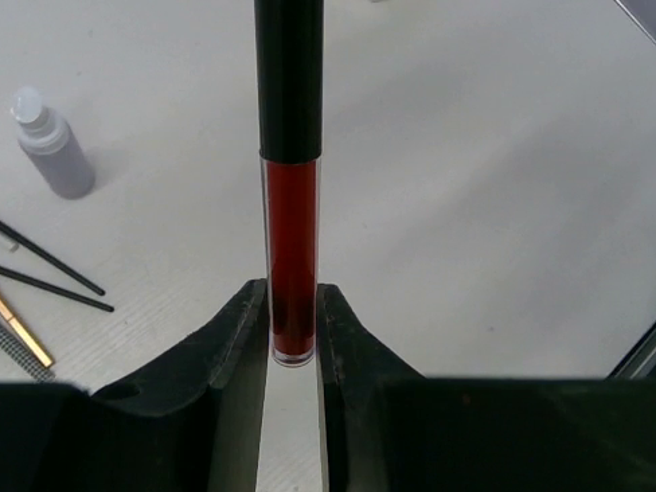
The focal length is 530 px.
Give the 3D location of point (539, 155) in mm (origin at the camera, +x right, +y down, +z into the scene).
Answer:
(193, -83, 482)

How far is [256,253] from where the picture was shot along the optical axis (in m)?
0.39

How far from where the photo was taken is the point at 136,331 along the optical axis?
0.36m

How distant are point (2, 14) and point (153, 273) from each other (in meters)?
0.24

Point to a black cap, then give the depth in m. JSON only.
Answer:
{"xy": [291, 145], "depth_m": 0.107}

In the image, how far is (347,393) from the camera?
2.97 inches

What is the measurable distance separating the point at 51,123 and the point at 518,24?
442mm

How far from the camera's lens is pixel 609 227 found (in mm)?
478

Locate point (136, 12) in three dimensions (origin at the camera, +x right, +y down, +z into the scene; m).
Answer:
(-0.159, -0.194, 0.426)

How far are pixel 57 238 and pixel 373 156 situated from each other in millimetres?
251

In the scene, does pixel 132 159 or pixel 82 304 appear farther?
pixel 132 159

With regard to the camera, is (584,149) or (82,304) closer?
(82,304)

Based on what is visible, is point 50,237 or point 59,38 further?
point 59,38

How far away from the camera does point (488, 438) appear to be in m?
0.03

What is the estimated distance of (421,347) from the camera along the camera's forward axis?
0.41 meters

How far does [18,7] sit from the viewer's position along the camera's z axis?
1.322ft

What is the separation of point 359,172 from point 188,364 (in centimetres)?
36.0

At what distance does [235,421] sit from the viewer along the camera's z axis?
0.09m
